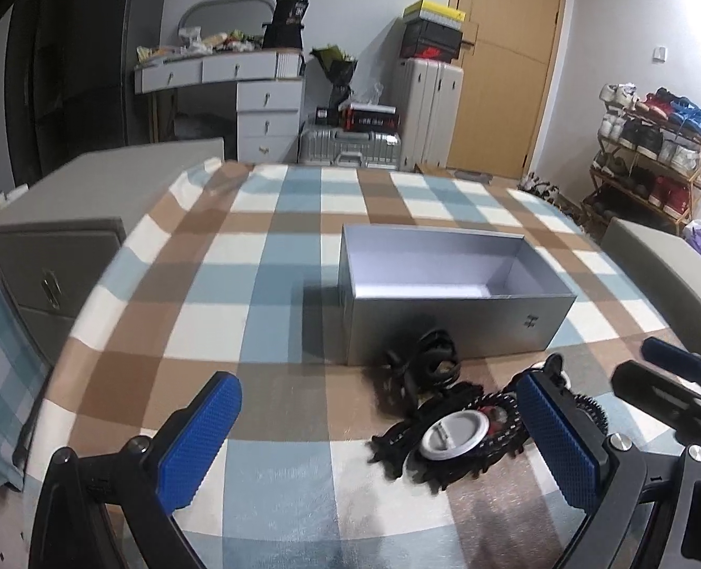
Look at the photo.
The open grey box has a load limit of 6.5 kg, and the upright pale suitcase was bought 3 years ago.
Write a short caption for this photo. A gripper reaches over a checked tablecloth in a lived-in room.
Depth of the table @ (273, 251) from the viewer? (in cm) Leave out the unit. 34.2
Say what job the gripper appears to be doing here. Sorting small items, perhaps into a container
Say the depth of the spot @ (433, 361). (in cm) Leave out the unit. 18.9
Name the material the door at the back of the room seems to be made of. Wood
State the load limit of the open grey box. The load limit of the open grey box is 6.5 kg.
